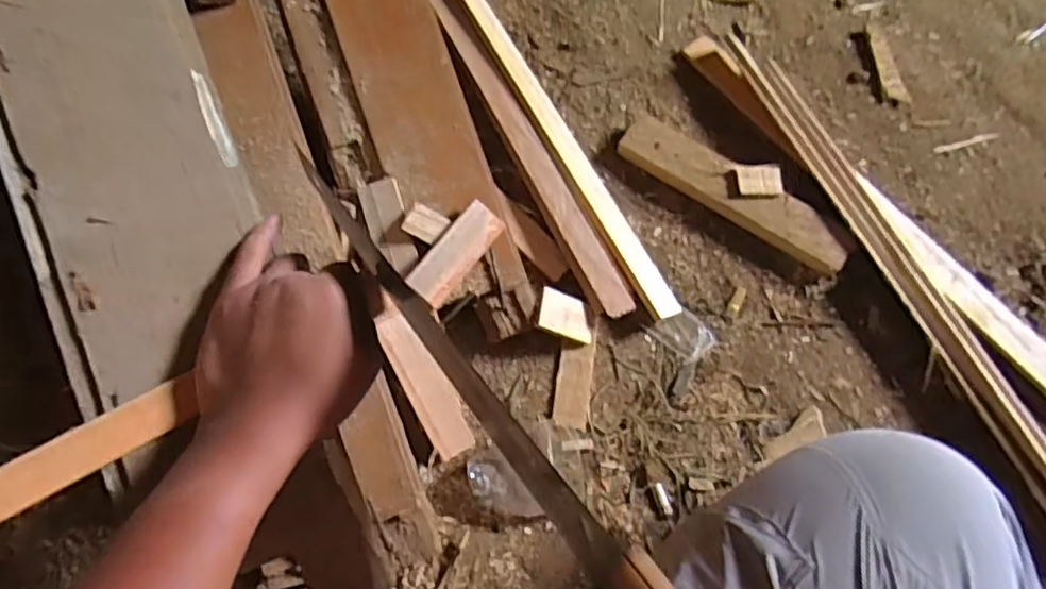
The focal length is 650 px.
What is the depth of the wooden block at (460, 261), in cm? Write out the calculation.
Opposite edges: (491, 211), (420, 296)
Real span ~ 9.7 cm
Span in pixels = sqrt((491 - 420)**2 + (296 - 211)**2) = 111 px
Depth = focal length * real span / span in pixels = 650 * 9.7 / 111 = 56.8 cm
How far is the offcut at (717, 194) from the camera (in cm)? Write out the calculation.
Opposite edges: (626, 129), (847, 259)
Real span ~ 27.0 cm
Span in pixels = sqrt((847 - 626)**2 + (259 - 129)**2) = 256 px
Depth = focal length * real span / span in pixels = 650 * 27.0 / 256 = 68.6 cm
